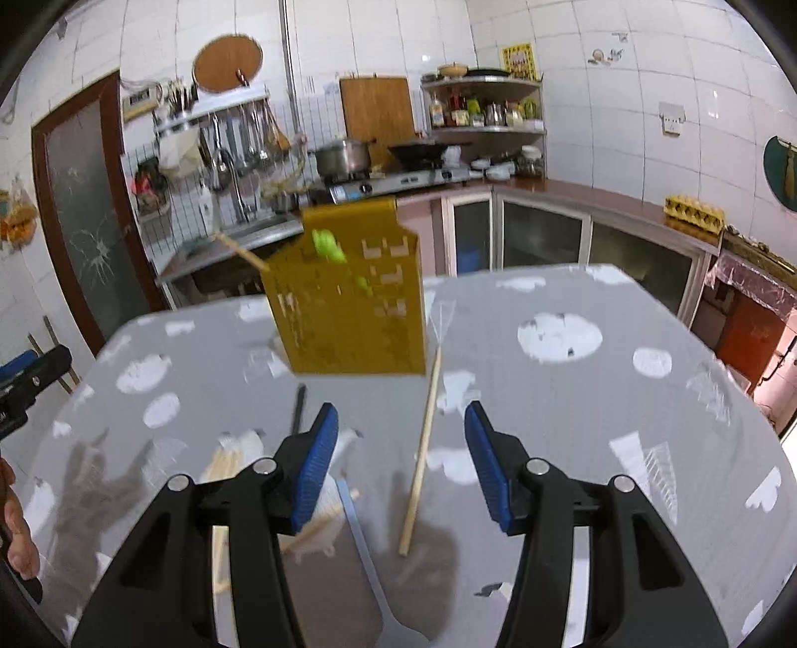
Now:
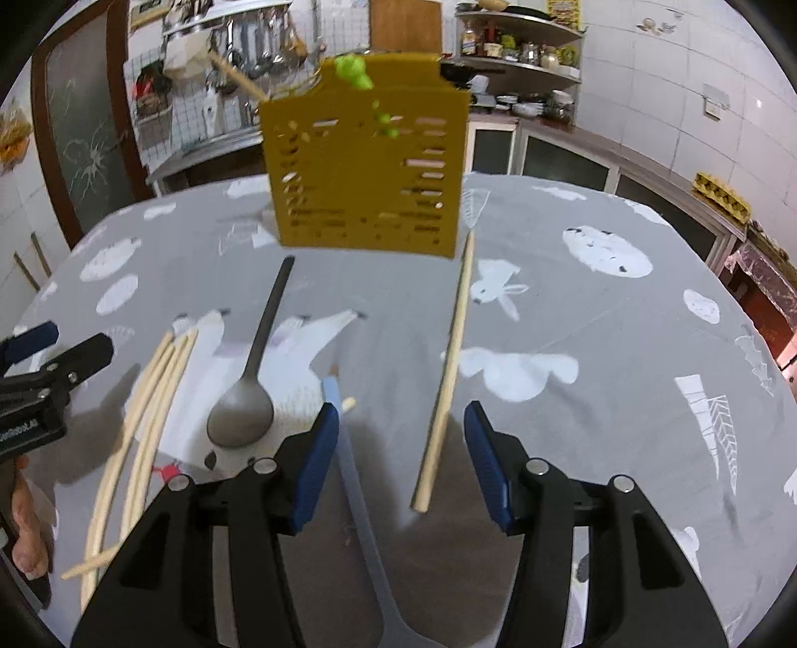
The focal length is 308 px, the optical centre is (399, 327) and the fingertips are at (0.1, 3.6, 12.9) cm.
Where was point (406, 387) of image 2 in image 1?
[391, 480]
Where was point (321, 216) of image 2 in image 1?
[321, 353]
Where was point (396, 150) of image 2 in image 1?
[368, 301]
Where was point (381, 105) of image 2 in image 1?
[352, 270]
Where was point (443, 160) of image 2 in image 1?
[403, 307]
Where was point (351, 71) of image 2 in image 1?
[327, 248]
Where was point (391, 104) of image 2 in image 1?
[359, 270]
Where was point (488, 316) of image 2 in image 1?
[448, 423]
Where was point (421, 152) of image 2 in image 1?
[386, 303]
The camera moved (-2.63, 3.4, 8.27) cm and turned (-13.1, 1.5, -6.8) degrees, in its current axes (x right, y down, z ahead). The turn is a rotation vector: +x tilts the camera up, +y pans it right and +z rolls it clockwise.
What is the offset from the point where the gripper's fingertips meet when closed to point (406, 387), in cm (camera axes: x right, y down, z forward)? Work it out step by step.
In image 1: (391, 480)
Lens distortion: too large to triangulate
Depth ≈ 15.3 cm
Right of the camera = (x - centre x) × depth / focal length = (406 - 399) × 15.3 / 308 = 0.3 cm
Down from the camera = (y - centre y) × depth / focal length = (387 - 327) × 15.3 / 308 = 3.0 cm
From the fingertips = (right, down, depth) - fingertips = (0.3, 3.0, 15.3) - (0.1, 3.6, 12.9) = (0.2, -0.6, 2.4) cm
Between the fingers? no
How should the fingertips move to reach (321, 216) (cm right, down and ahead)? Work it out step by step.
In image 1: (321, 353)
Lens distortion: too large to triangulate
Depth ≈ 22.8 cm
Right of the camera ≈ -6.2 cm
Down from the camera ≈ -8.8 cm
From the fingertips = (right, down, depth) - fingertips = (-6.2, -8.8, 22.8) - (0.1, 3.6, 12.9) = (-6.3, -12.4, 9.9) cm
Between the fingers? no
